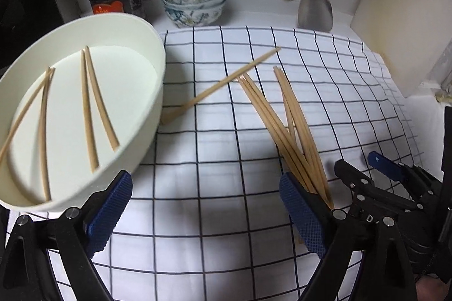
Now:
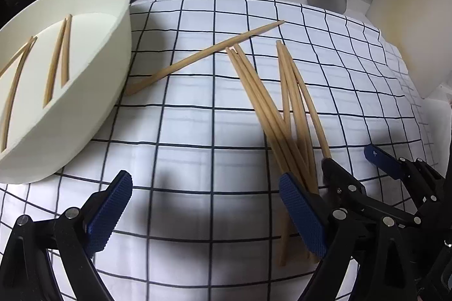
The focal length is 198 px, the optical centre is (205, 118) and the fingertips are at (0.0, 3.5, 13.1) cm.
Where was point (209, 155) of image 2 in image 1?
[238, 167]
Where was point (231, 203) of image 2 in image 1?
[259, 201]
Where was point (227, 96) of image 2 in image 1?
[245, 119]
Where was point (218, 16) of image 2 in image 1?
[226, 48]
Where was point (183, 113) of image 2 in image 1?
[213, 136]
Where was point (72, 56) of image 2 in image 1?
[102, 86]
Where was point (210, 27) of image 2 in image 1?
[221, 58]
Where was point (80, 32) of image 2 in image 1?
[102, 64]
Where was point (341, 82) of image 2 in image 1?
[332, 96]
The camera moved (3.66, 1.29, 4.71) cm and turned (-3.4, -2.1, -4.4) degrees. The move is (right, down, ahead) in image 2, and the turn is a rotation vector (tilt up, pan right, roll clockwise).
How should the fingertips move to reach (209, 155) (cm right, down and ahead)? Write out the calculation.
Match in image 1: (238, 167)
Lens distortion: small
With the camera's turn undone = (238, 167) rotated by (3.4, 2.1, 4.4) degrees = (242, 158)
Disparity in x = 242 - 209 = 33 px
Pixels from centre = 242 - 205 = 37 px
Depth = (focal length * move right - pixels from centre * move ahead) / disparity = (198 * 3.66 - 37 * 4.71) / 33 = (724.68 - 174.27) / 33 = 550.41 / 33 = 16.7 cm
Right of the camera = (x - centre x) * depth / focal length = (209 - 205) * 16.7 / 198 = 0.3 cm
Down from the camera = (y - centre y) * depth / focal length = (155 - 118) * 16.7 / 198 = 3.1 cm
From the fingertips = (right, down, depth) - fingertips = (0.3, 3.1, 16.7) - (0.0, 3.5, 13.1) = (0.3, -0.4, 3.6) cm
Is that point where the fingertips would close? no
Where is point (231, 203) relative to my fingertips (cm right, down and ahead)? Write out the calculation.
Match in image 1: (259, 201)
Lens distortion: too large to triangulate
Depth: about 14.4 cm
Right of the camera: about 2.0 cm
Down from the camera: about 6.7 cm
From the fingertips = (right, down, depth) - fingertips = (2.0, 6.7, 14.4) - (0.0, 3.5, 13.1) = (2.0, 3.2, 1.3) cm
Is that point where the fingertips would close? no
